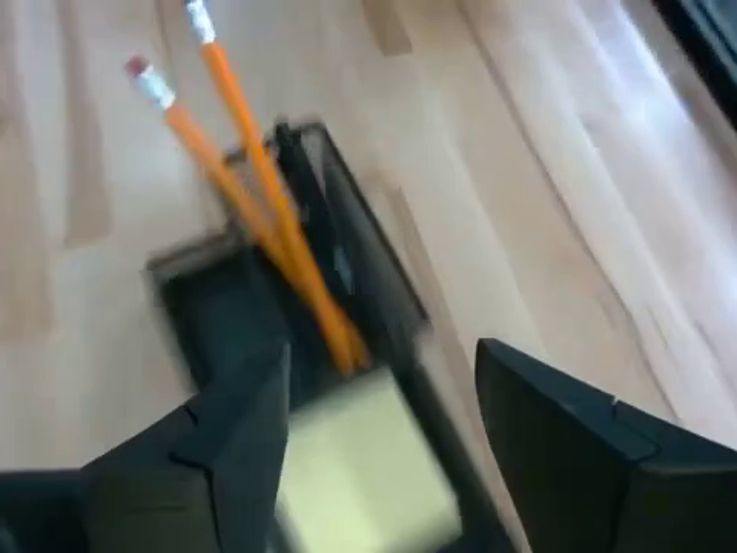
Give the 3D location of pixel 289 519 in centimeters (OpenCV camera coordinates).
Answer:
(-3.8, 11.8, 24.0)

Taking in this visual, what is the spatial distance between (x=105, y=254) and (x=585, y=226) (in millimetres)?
292

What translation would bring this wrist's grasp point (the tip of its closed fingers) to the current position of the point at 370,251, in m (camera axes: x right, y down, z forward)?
(-0.005, -0.029, 0.104)

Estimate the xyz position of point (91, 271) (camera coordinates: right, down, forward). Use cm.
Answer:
(-16.4, -0.3, 28.8)

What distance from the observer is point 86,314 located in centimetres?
27.9

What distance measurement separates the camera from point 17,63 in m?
0.33

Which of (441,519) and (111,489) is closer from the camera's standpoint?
(111,489)

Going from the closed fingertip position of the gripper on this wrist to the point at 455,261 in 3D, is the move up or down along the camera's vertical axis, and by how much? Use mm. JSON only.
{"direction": "up", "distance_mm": 27}

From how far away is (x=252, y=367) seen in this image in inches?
3.42

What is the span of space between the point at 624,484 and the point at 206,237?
272 millimetres

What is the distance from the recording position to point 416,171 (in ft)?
1.05

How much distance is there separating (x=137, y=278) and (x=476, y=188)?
0.21m

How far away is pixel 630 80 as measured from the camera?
352mm

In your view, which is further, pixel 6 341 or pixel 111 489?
pixel 6 341

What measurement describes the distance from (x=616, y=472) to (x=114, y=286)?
28.6 cm

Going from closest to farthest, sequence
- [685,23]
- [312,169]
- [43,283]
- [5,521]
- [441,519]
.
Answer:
[5,521], [312,169], [441,519], [43,283], [685,23]

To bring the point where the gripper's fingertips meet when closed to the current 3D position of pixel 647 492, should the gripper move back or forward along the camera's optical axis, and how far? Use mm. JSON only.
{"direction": "back", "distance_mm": 51}

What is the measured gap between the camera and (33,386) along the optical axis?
265 mm

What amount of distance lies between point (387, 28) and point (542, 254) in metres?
0.19

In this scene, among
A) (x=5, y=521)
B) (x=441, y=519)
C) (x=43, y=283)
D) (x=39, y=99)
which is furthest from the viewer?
(x=39, y=99)

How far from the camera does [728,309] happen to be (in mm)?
301

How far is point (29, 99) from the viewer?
0.32 metres

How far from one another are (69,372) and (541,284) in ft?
0.90

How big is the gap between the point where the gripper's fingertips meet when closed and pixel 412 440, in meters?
0.16

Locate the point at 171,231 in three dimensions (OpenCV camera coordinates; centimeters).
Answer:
(-12.0, -2.7, 29.8)

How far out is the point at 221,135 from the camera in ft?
1.05

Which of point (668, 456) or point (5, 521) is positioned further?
point (668, 456)
